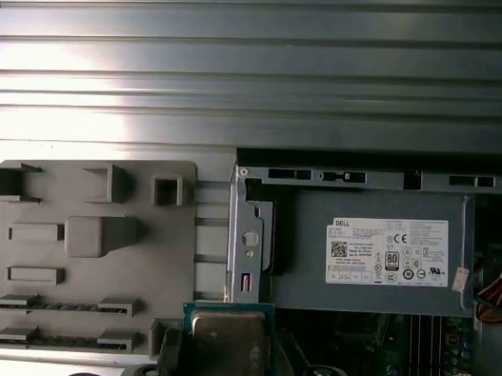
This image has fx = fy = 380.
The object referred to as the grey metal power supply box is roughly 11.2 cm long.
